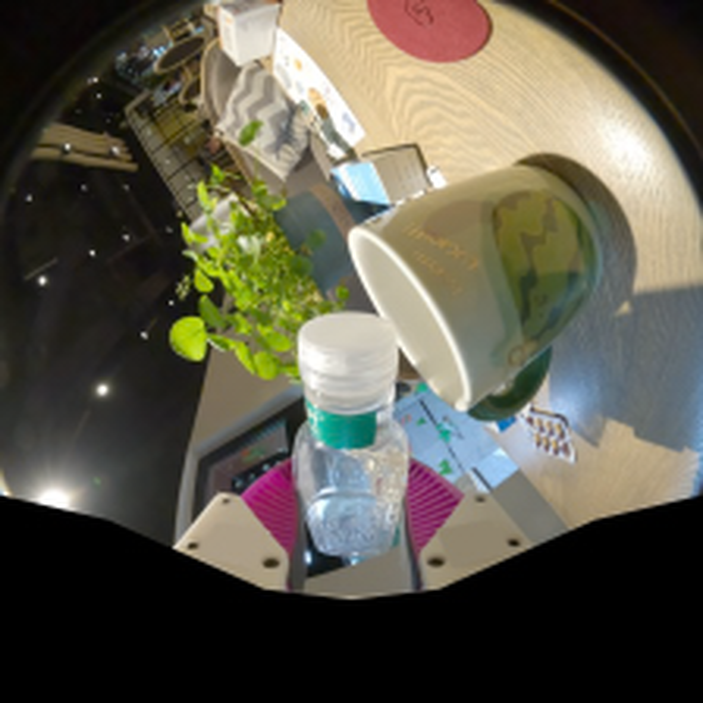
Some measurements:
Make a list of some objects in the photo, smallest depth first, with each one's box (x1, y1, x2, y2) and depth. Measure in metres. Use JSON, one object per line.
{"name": "green ceramic mug", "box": [348, 166, 603, 417], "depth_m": 0.067}
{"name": "blister pill pack", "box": [518, 408, 574, 464], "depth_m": 0.201}

